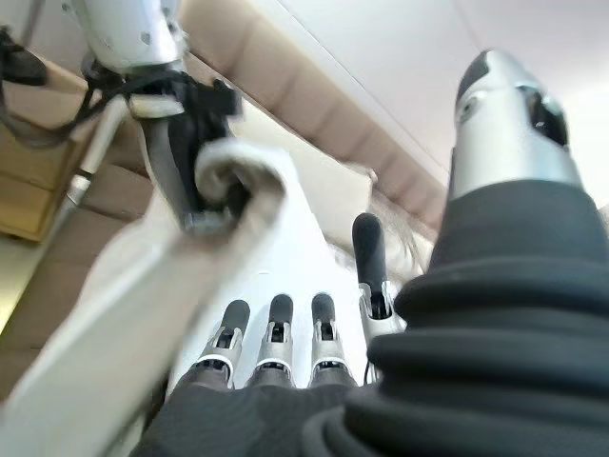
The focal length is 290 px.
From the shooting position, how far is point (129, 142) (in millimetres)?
917

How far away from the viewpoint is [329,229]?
1016 millimetres

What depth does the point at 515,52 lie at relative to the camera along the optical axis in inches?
49.37

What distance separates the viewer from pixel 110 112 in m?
0.959

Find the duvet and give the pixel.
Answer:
[270, 238]

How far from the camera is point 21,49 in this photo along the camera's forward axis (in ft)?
2.272

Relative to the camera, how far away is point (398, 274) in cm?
118.4
